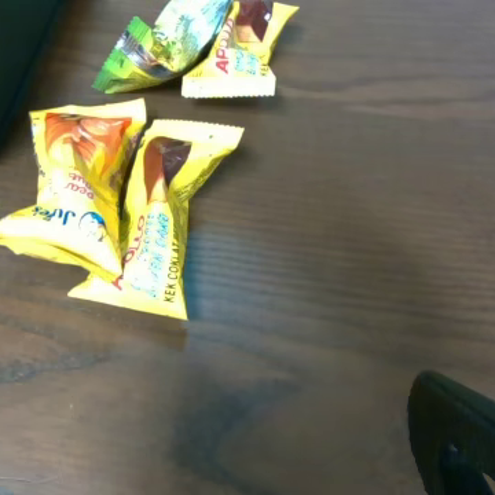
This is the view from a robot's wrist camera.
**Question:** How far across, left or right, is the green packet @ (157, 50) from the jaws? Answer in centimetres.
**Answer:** Left 1.8 cm

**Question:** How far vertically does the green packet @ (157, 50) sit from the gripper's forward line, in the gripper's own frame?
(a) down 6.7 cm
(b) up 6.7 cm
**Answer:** (b)

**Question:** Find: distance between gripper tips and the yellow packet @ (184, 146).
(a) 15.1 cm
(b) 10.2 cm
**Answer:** (a)

